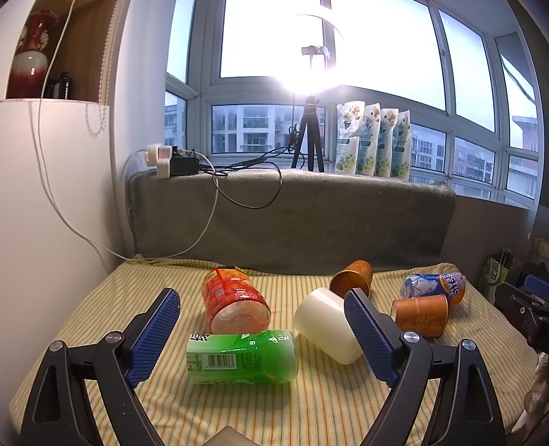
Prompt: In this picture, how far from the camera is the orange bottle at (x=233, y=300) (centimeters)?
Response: 25.1 centimeters.

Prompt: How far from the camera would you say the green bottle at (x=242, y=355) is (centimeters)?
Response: 20.0 centimeters.

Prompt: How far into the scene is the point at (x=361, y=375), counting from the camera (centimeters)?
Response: 21.9 centimeters.

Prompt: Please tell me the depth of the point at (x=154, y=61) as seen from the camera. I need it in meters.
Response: 0.519 meters.

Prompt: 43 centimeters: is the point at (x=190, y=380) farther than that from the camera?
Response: No.

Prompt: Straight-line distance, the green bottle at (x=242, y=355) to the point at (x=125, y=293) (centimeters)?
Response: 28.4 centimeters.

